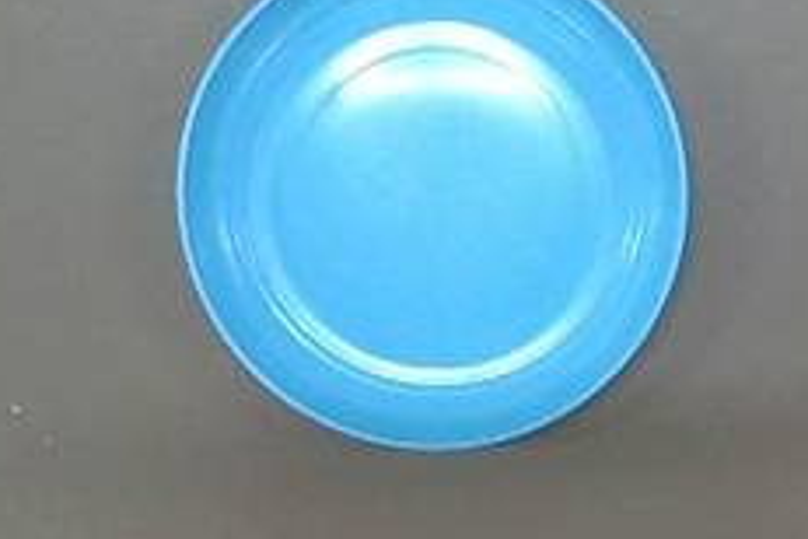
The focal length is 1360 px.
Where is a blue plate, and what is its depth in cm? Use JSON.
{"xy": [428, 169], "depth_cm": 53.8}
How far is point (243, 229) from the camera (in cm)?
53.6
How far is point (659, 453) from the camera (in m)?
0.559
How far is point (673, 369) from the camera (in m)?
0.554
